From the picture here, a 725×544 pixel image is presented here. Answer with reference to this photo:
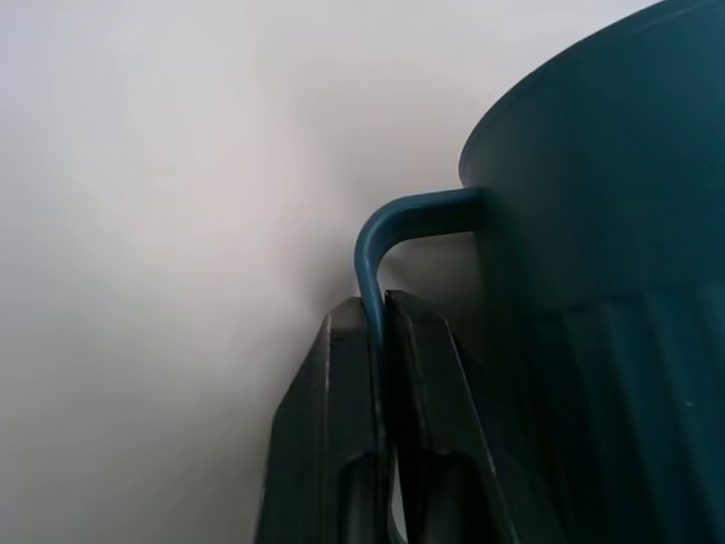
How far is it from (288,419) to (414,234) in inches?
1.94

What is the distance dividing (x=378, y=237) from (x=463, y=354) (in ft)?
0.100

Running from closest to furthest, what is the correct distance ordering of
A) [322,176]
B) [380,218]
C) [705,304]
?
[705,304], [380,218], [322,176]

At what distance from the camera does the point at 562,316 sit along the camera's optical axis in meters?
0.070

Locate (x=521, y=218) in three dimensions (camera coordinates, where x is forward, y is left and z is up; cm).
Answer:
(7.7, -2.9, 0.9)

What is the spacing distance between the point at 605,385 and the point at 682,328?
0.013m

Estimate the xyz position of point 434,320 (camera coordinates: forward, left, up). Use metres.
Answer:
(0.076, -0.013, -0.008)

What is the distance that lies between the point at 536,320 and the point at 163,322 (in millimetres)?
89

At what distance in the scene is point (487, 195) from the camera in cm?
8.5

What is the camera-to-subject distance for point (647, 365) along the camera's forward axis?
6.2cm

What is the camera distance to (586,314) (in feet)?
0.222

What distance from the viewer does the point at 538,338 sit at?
75 millimetres

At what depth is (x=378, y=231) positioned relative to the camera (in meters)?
0.089

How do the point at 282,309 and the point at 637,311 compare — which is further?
the point at 282,309

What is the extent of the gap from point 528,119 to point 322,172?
0.238 ft

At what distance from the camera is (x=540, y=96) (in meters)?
0.075

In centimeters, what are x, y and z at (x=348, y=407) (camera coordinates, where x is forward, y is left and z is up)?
(6.1, 0.1, -1.9)

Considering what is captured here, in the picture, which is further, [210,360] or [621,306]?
[210,360]

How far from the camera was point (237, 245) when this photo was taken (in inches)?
4.89

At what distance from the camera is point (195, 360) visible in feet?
0.366

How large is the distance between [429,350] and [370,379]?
0.011 m

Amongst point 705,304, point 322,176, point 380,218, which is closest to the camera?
point 705,304
